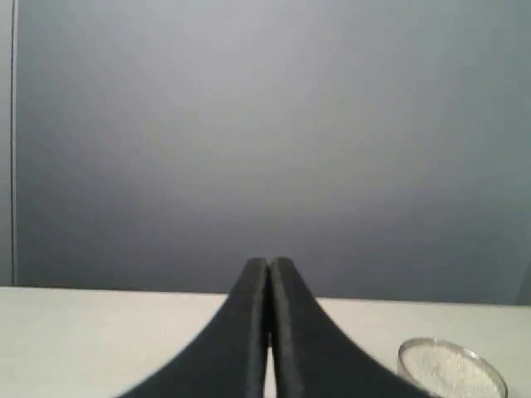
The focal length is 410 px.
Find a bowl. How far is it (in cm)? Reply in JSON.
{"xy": [450, 369], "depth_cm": 59.0}
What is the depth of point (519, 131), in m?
1.04
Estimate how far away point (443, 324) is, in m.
0.81
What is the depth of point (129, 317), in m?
0.68
